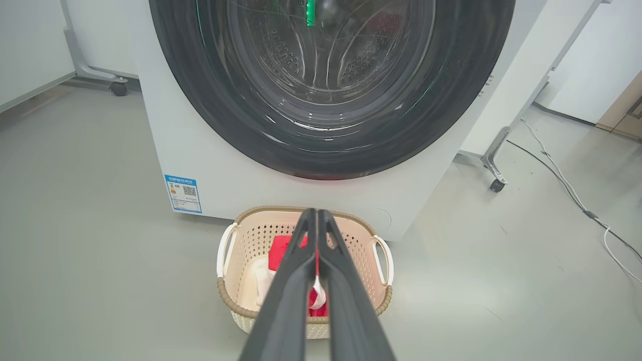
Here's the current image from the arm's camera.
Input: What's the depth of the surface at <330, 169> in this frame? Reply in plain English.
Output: From where the picture was taken, the surface at <330, 169> is about 17.5 inches away.
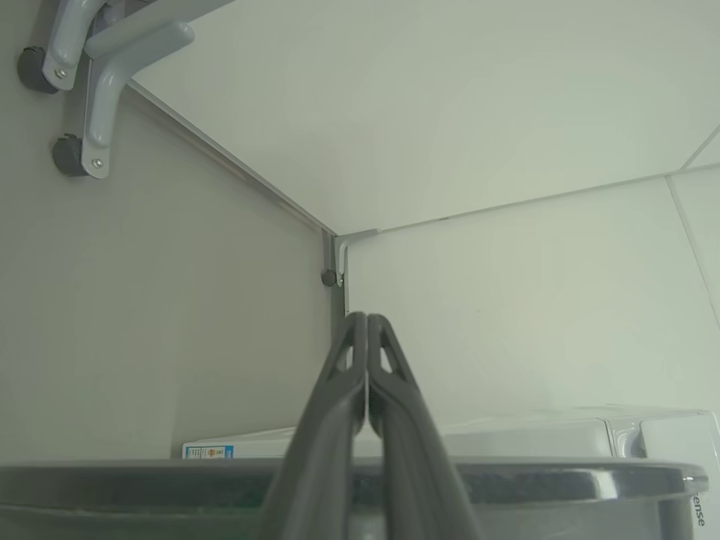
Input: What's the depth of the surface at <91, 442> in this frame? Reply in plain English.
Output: From where the picture was taken, the surface at <91, 442> is about 20.5 inches away.
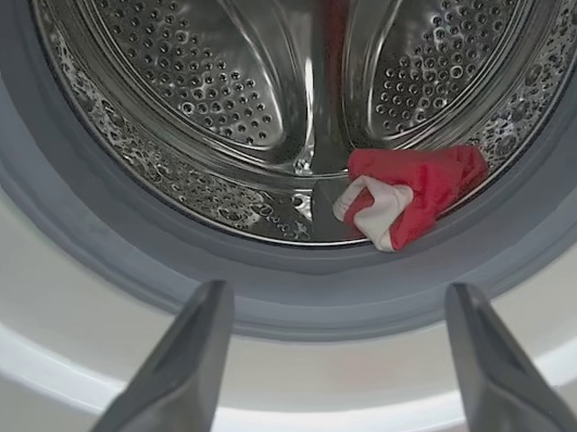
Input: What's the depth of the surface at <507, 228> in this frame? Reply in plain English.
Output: From where the picture was taken, the surface at <507, 228> is about 10.9 inches away.
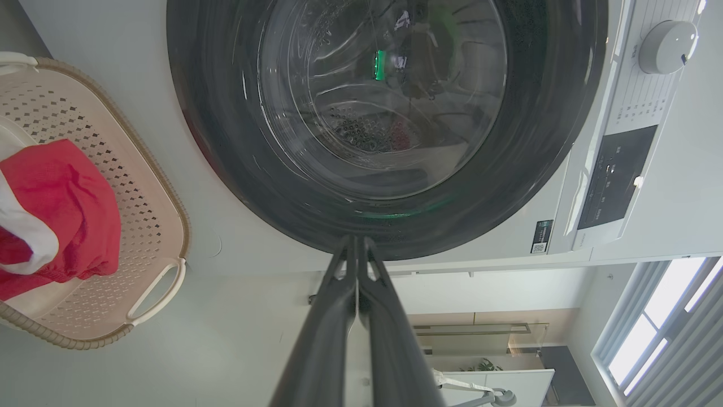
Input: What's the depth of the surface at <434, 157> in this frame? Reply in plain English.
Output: From where the picture was taken, the surface at <434, 157> is about 15.3 inches away.
